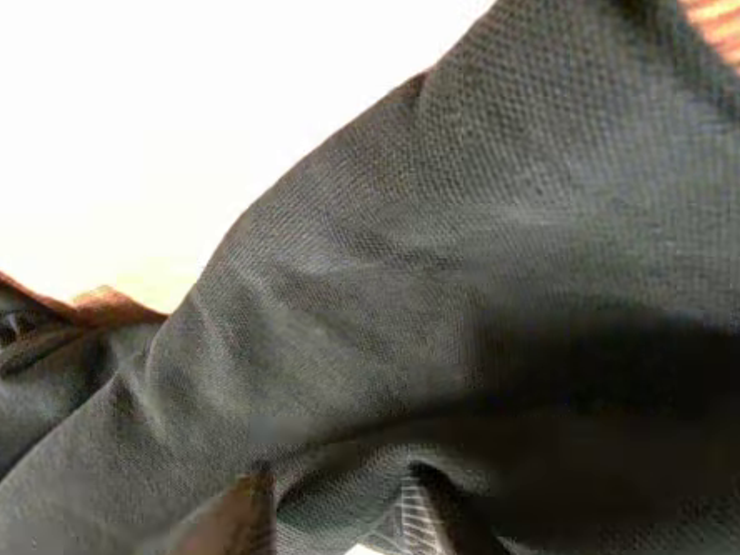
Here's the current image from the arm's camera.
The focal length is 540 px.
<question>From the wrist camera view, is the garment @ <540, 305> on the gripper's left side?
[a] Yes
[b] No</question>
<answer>b</answer>
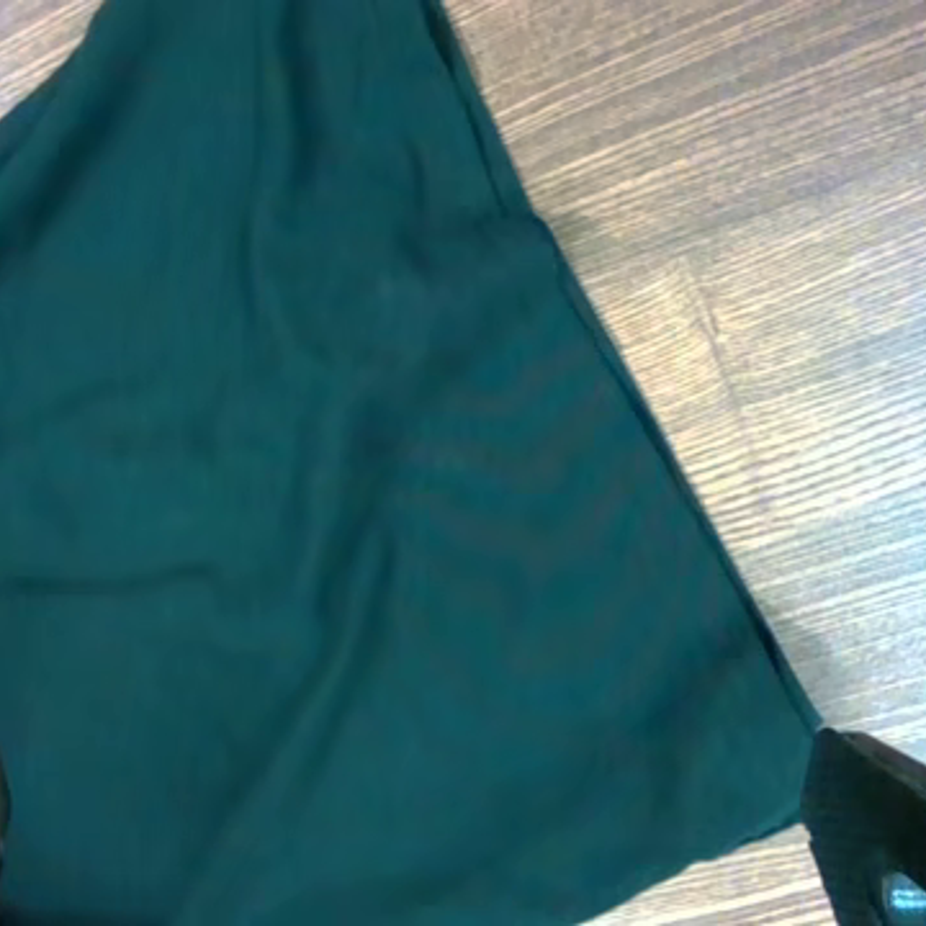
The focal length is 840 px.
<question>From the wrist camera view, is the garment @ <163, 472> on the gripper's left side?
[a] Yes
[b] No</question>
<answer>a</answer>
